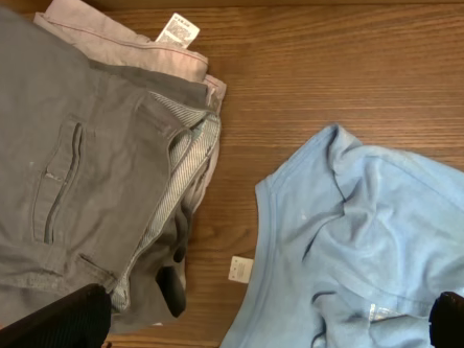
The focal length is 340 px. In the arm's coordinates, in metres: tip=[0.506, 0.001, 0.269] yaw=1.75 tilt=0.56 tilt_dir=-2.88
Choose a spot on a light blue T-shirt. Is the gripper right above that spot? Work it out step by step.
Light blue T-shirt: at (389, 231)
Where the gripper would land: (284, 242)
Gap right in the picture ≈ 0.109 m
Gap up in the picture ≈ 0.013 m
Picture right, in the arm's axes = (cos(yaw), sin(yaw)) = (cos(1.75), sin(1.75)) = (-0.178, 0.984)
Picture up, in the arm's axes = (-sin(yaw), cos(yaw)) = (-0.984, -0.178)
Move = gap right × picture right + gap up × picture up = 0.109 × (-0.178, 0.984) + 0.013 × (-0.984, -0.178) = (-0.032, 0.105) m
Target = tip + move = (0.506, 0.001) + (-0.032, 0.105) = (0.474, 0.106) m
Distance to move = √((-0.032)² + 0.105²) = 0.110 m
Lined up (within 0.02 m)? 0.110 ≥ 0.02, so no
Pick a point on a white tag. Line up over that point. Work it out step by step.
White tag: at (180, 32)
Where the gripper would land: (284, 242)
Gap right in the picture ≈ -0.122 m
Gap up in the picture ≈ 0.240 m
Picture right, in the arm's axes = (cos(yaw), sin(yaw)) = (cos(1.75), sin(1.75)) = (-0.178, 0.984)
Picture up, in the arm's axes = (-sin(yaw), cos(yaw)) = (-0.984, -0.178)
Move = gap right × picture right + gap up × picture up = -0.122 × (-0.178, 0.984) + 0.240 × (-0.984, -0.178) = (-0.214, -0.163) m
Target = tip + move = (0.506, 0.001) + (-0.214, -0.163) = (0.292, -0.162) m
Distance to move = √((-0.214)² + (-0.163)²) = 0.269 m
Lined up before moving (within 0.02 m)? 0.269 ≥ 0.02, so no
